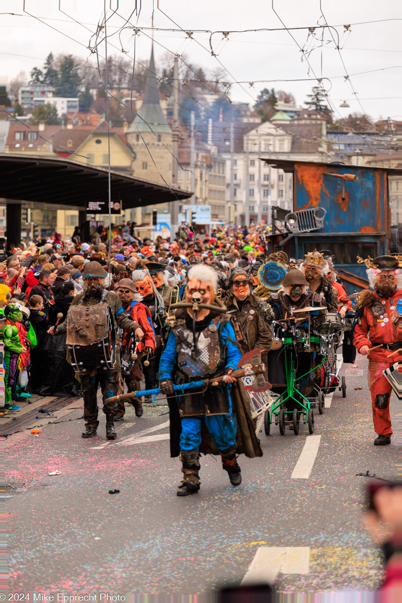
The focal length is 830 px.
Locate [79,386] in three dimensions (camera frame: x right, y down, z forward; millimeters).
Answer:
(-1681, 1174, 11492)

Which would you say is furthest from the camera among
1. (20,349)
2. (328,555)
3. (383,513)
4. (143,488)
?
(20,349)

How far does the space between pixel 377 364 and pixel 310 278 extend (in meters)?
1.83

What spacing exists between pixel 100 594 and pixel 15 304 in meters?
6.13

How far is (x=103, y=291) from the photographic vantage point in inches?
335

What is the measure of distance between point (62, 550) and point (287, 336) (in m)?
3.95

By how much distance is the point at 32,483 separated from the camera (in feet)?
22.4

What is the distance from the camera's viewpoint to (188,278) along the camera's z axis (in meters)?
6.48

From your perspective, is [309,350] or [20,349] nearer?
[309,350]

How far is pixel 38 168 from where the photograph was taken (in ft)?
62.3

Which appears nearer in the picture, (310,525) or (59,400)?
(310,525)

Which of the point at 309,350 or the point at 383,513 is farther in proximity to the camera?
the point at 309,350

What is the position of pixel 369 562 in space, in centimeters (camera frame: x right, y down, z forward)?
(97, 149, 477)

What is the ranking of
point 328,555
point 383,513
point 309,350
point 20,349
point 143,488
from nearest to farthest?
point 383,513, point 328,555, point 143,488, point 309,350, point 20,349

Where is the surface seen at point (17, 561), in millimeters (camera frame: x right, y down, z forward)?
(-1099, 1560, 5000)

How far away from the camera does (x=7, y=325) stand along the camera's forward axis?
9945 millimetres

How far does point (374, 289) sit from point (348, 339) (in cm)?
195

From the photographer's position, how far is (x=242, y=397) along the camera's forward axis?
21.3ft

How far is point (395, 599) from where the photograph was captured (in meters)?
2.60

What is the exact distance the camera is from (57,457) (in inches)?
307

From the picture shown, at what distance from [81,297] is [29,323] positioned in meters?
2.28

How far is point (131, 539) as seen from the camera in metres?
5.36

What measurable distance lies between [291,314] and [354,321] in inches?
28.7
